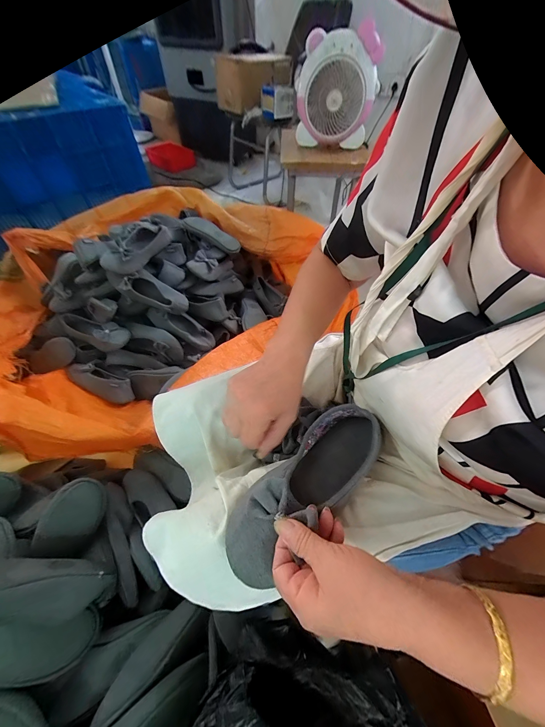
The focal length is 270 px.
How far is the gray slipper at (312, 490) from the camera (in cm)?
30.0
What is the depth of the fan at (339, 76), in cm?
80.8
